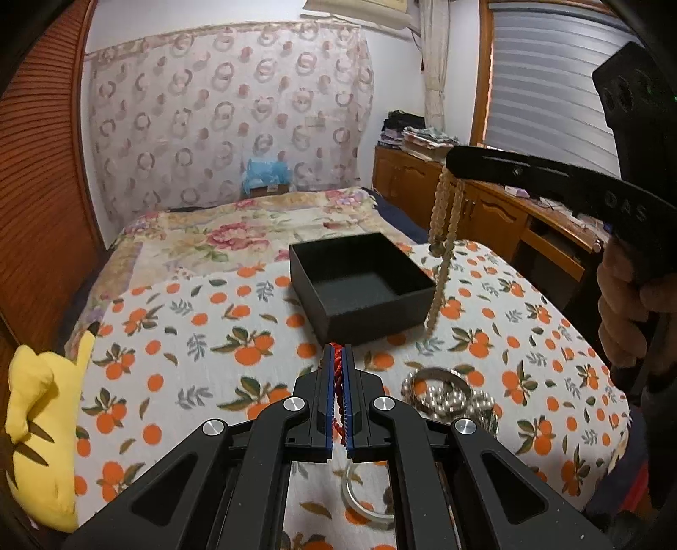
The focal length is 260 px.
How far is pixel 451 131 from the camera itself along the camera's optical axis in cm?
174.9

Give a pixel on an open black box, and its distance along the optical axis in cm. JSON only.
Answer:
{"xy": [360, 281], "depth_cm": 35.4}

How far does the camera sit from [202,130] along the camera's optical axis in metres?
1.473

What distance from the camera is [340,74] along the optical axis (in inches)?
62.00

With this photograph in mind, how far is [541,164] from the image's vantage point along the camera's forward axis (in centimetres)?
8.0

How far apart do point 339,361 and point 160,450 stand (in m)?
0.191

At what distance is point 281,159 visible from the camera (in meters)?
1.887

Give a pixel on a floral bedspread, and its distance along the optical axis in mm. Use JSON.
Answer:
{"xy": [221, 237], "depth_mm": 1033}

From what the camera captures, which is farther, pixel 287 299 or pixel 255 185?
pixel 255 185

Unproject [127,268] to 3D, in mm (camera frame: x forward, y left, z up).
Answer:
(728, 778, 71)

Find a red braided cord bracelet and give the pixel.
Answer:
[337,375]

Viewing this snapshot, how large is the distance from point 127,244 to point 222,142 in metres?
1.165

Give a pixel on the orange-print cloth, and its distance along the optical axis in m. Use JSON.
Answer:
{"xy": [202, 330], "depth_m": 0.264}

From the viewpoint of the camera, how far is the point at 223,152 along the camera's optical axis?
165.6 cm

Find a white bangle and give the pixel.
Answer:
(360,494)

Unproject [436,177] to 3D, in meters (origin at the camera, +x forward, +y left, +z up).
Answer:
(1.593, -0.674, 0.761)

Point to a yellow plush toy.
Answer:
(38, 432)

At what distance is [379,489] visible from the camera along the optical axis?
0.154m

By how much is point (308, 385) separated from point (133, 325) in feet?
0.968

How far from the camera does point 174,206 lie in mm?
1709

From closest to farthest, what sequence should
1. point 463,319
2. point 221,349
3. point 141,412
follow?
point 141,412, point 221,349, point 463,319

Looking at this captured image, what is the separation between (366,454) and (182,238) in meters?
1.224

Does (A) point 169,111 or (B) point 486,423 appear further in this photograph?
(A) point 169,111
